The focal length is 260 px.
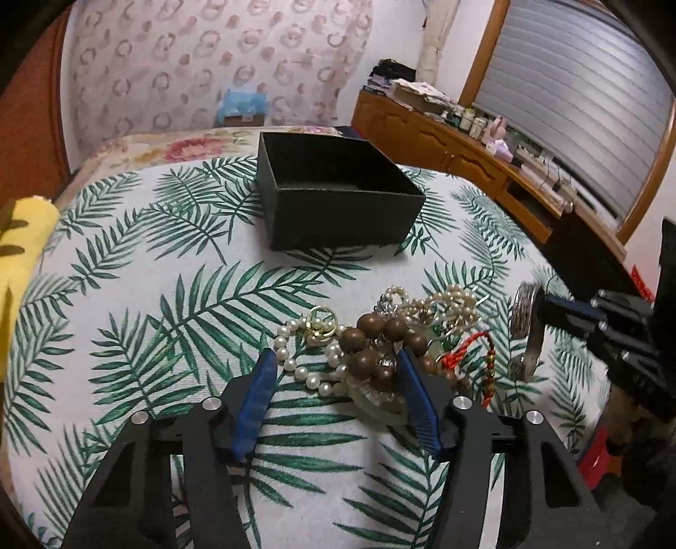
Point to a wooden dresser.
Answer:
[464, 156]

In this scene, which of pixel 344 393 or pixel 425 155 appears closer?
pixel 344 393

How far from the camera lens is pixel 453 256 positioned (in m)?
0.257

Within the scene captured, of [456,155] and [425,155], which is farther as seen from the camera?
[425,155]

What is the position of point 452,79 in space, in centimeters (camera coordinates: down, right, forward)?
(-165.4, 91.2, 141.1)

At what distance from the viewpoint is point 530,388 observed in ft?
0.559

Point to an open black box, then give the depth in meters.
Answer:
(333, 190), 0.171 meters

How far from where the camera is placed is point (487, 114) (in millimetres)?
1367

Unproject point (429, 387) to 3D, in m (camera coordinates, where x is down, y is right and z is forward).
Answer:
(0.036, 0.033, 0.085)

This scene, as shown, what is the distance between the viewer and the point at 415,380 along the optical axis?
92 mm

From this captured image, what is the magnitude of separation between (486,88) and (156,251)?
2203 mm

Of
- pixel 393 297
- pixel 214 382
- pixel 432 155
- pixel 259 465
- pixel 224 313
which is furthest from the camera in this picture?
pixel 432 155

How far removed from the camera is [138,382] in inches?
4.34

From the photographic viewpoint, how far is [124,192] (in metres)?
0.207

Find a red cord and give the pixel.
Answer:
(451, 360)

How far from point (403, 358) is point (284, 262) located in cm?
12.3

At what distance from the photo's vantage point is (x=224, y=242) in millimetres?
195

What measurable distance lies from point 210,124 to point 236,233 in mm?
1981

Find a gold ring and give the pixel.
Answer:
[320,323]

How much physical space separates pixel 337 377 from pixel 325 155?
234mm

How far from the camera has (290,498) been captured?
0.316ft
